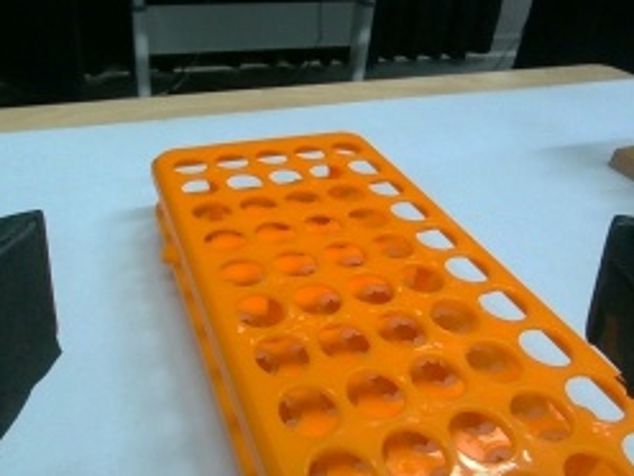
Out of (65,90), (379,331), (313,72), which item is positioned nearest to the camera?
(379,331)

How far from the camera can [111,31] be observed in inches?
78.15

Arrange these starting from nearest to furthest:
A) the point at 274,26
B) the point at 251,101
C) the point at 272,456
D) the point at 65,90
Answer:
1. the point at 272,456
2. the point at 251,101
3. the point at 65,90
4. the point at 274,26

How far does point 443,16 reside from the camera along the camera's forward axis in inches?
99.55

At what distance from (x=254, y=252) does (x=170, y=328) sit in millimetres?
60

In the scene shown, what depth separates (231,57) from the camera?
223.9 cm

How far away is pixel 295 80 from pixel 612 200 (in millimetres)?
1960

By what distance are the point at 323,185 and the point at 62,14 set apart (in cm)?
151.7

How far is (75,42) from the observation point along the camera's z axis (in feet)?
4.957

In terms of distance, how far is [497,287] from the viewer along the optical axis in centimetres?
22.7

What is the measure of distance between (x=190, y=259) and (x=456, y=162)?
0.262m

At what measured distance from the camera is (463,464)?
0.161 metres

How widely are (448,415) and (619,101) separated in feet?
1.697

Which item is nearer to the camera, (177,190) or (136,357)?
(136,357)

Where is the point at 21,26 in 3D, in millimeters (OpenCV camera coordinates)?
(-882, -630, 1555)

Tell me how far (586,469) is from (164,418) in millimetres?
144

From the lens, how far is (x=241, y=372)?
177mm

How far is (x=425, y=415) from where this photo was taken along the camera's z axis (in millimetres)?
172

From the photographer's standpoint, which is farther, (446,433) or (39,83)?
(39,83)

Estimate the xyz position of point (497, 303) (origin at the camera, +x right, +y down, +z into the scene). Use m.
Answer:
(0.075, 0.027, 0.242)

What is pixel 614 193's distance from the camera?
410 millimetres

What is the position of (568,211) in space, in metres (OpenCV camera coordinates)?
(0.165, -0.018, 0.382)

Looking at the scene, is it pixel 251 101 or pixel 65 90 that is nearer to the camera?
pixel 251 101
